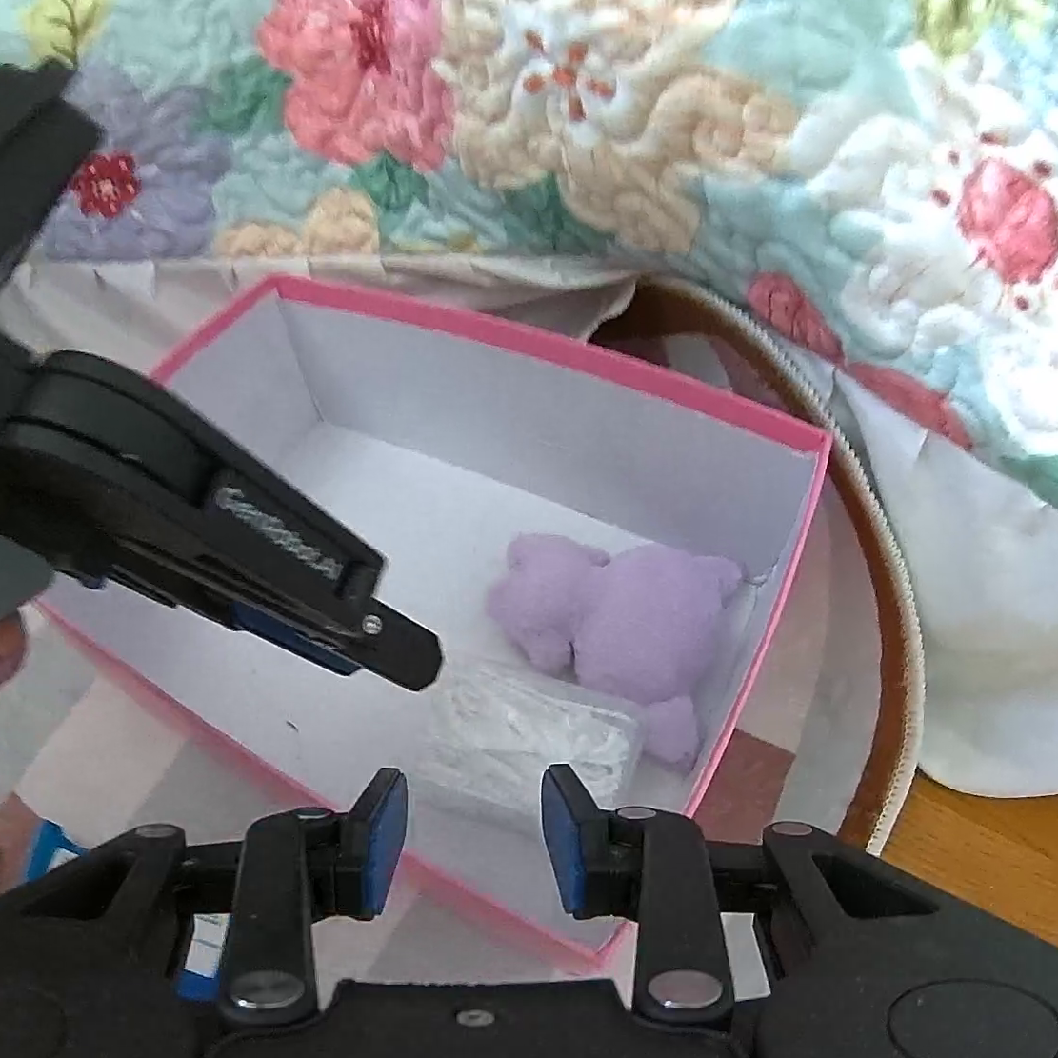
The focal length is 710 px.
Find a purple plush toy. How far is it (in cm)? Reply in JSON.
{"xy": [632, 623], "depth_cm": 28.5}
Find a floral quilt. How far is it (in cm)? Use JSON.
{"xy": [971, 180], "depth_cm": 14.5}
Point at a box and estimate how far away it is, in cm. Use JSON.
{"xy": [448, 434], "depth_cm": 36.5}
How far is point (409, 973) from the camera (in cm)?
25.5
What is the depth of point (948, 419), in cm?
19.9
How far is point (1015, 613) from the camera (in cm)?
21.5
